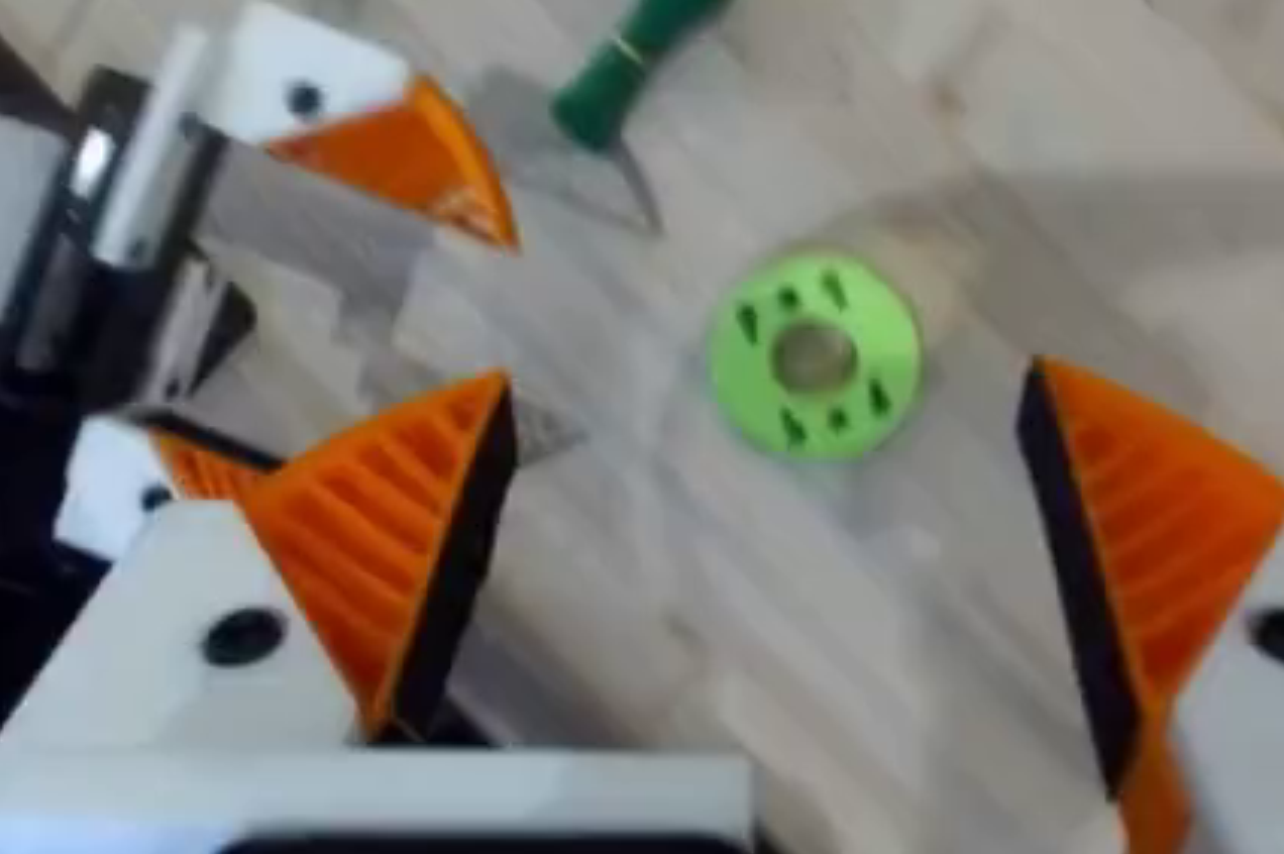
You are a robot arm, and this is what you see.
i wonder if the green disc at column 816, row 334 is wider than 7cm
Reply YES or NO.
YES.

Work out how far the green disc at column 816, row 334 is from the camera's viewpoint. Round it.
About 48cm.

